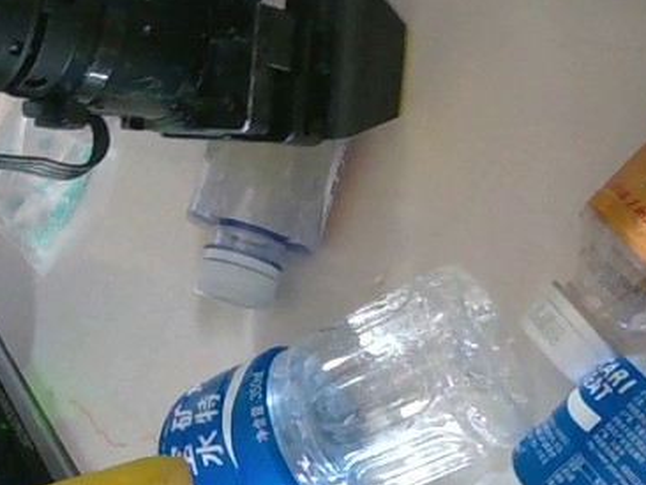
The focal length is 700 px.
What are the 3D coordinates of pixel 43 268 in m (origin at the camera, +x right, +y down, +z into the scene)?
(-0.153, 0.015, 0.404)

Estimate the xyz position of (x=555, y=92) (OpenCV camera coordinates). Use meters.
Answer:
(0.096, -0.062, 0.278)

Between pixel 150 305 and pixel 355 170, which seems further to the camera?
pixel 150 305

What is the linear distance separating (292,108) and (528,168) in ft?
0.331

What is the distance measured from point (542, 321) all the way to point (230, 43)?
5.28 inches

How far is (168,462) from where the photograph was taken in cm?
9.1

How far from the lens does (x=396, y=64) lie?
26.6cm

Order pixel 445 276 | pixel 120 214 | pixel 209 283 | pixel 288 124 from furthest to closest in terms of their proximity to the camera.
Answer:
pixel 120 214 → pixel 209 283 → pixel 445 276 → pixel 288 124

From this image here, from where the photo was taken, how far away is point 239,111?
22.8cm

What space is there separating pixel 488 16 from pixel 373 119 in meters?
0.093

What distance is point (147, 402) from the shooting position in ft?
1.100

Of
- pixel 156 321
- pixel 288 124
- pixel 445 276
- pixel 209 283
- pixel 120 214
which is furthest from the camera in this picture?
pixel 120 214

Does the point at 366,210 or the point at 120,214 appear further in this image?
the point at 120,214

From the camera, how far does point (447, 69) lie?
30.9cm

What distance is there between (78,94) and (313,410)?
12.3 cm

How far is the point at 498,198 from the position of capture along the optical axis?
27.6 cm

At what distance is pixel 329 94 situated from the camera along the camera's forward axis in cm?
24.3

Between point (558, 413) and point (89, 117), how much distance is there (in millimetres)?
174

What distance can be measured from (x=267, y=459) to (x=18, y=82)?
13.4 cm

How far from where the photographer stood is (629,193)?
19.4 centimetres

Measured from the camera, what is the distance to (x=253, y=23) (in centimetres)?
22.5

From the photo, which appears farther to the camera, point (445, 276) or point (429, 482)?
point (445, 276)

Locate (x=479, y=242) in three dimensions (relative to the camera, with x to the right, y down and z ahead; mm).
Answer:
(63, 0, 274)
